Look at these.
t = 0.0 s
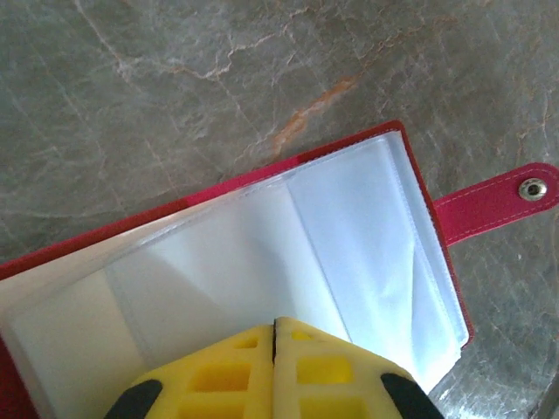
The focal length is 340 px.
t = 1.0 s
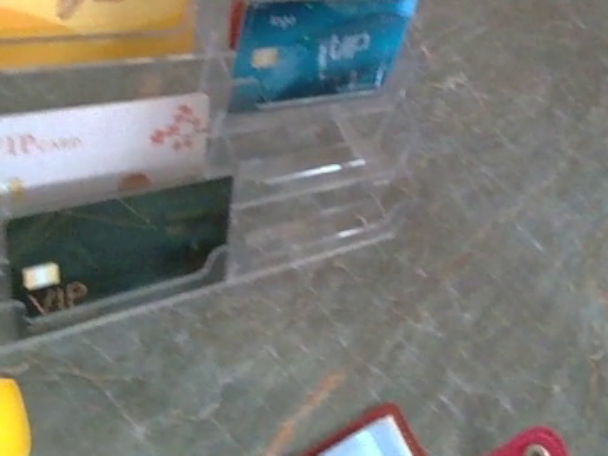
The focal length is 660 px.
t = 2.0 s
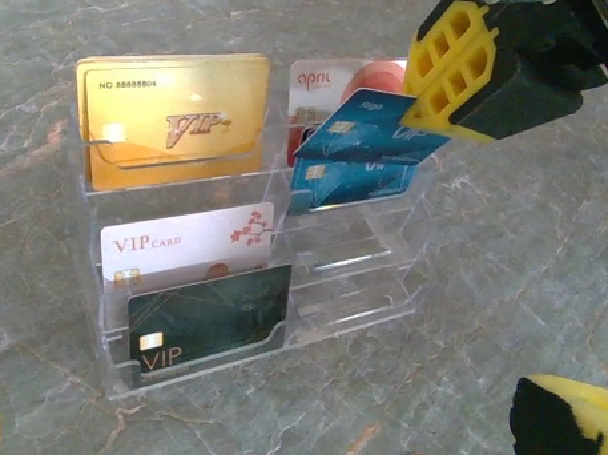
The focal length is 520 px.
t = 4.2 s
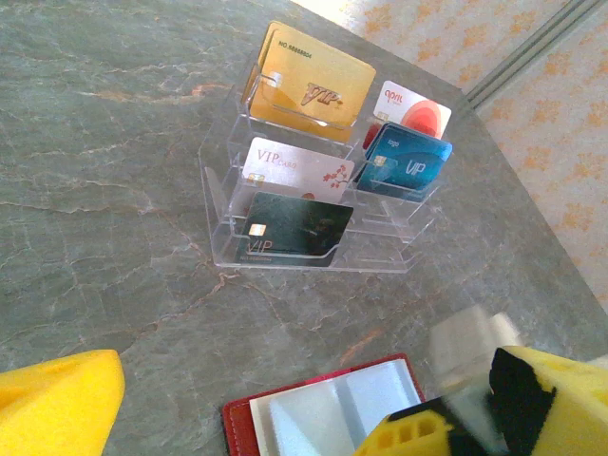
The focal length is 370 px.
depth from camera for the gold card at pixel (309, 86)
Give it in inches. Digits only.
9.9
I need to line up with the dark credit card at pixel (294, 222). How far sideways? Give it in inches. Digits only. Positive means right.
-0.3
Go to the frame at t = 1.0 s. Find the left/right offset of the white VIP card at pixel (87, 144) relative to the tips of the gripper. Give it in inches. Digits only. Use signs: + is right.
-3.6
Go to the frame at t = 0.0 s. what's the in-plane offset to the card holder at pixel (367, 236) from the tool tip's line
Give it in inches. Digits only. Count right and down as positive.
1.2, -0.4
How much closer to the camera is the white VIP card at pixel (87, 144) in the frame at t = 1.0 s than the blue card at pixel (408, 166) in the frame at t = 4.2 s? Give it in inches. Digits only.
3.4
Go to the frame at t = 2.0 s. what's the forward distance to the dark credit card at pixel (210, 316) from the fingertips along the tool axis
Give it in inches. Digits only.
5.5
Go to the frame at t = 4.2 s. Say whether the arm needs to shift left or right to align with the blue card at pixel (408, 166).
right
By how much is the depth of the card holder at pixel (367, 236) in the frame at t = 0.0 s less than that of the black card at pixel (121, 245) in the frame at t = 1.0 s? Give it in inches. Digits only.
4.9
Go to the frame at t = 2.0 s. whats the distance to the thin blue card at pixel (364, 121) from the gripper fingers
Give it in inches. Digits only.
6.9
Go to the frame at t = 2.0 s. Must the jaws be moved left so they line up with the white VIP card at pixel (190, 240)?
yep
